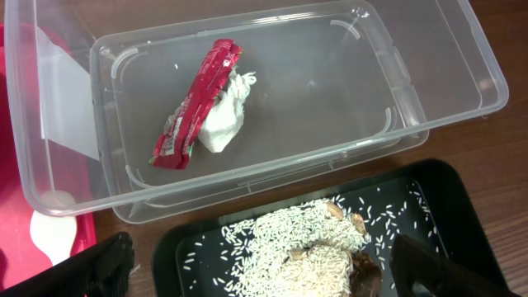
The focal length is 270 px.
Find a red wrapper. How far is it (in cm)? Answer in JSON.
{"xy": [182, 128], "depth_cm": 21.1}
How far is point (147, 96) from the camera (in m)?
0.258
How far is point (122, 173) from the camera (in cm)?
23.3
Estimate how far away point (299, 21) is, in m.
0.303
